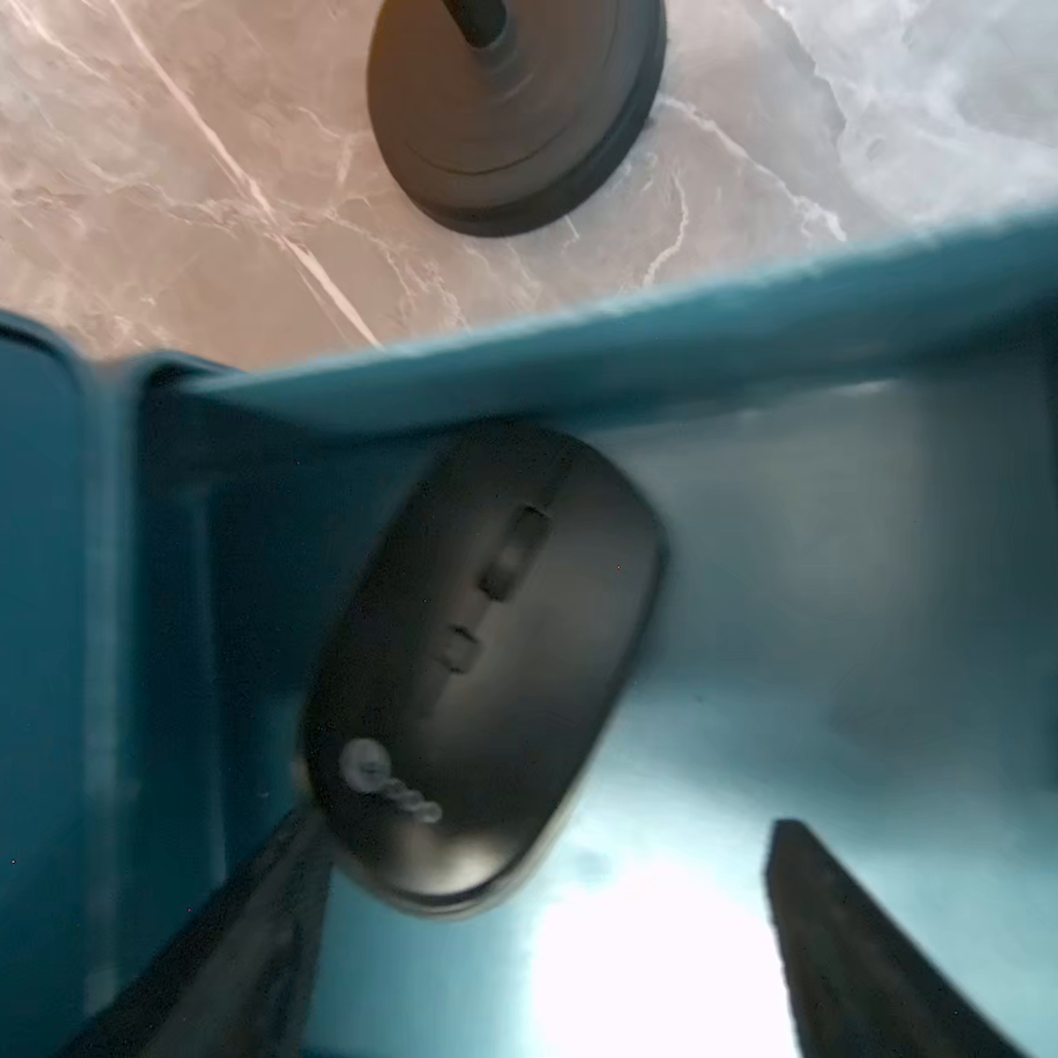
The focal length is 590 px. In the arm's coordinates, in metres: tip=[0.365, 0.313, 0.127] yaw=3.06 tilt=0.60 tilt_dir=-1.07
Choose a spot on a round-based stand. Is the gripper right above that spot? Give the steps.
Round-based stand: pixel (513, 90)
Where the gripper would land: (677, 689)
Offset right in the image ≈ -0.054 m
Offset up in the image ≈ 0.192 m
Image right, in the arm's axes = (cos(yaw), sin(yaw)) = (cos(3.06), sin(3.06)) = (-0.997, 0.082)
Image up, in the arm's axes = (-sin(yaw), cos(yaw)) = (-0.082, -0.997)
Move = offset right × image right + offset up × image up = -0.054 × (-0.997, 0.082) + 0.192 × (-0.082, -0.997) = (0.038, -0.196) m
Target = tip + move = (0.365, 0.313) + (0.038, -0.196) = (0.403, 0.117) m
Length of the move = √(0.038² + (-0.196)²) = 0.200 m
Lined up (within 0.02 m)? 0.200 ≥ 0.02, so no
